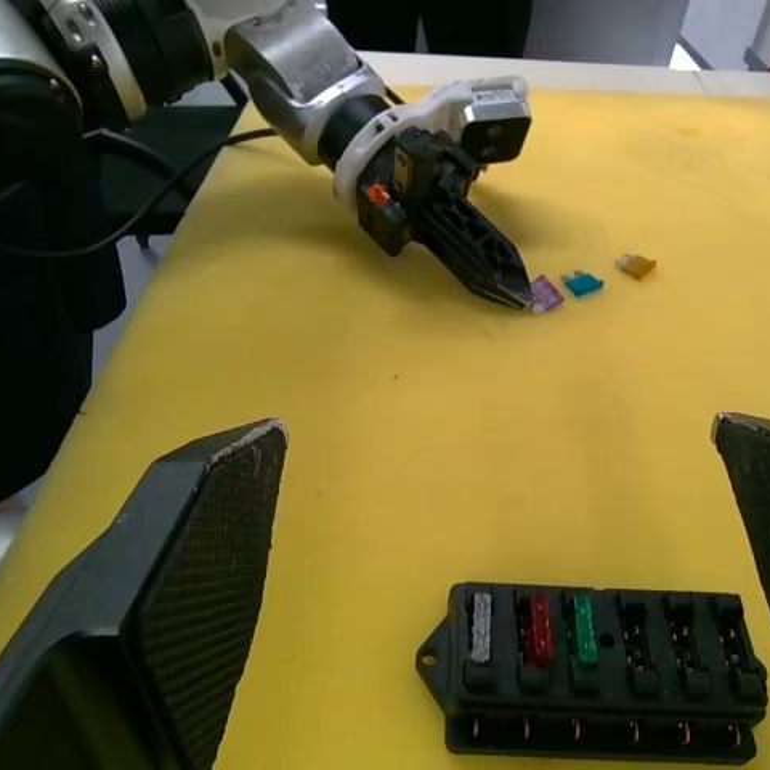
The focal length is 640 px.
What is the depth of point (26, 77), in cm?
26.0
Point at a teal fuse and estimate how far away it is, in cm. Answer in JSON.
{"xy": [583, 608], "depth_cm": 18.8}
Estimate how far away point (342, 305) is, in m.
0.317
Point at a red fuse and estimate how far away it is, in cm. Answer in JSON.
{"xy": [536, 634], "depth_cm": 18.1}
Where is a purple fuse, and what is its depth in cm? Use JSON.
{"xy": [547, 297], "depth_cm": 32.9}
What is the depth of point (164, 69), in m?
0.321
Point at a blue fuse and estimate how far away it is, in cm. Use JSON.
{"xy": [579, 281], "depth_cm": 34.0}
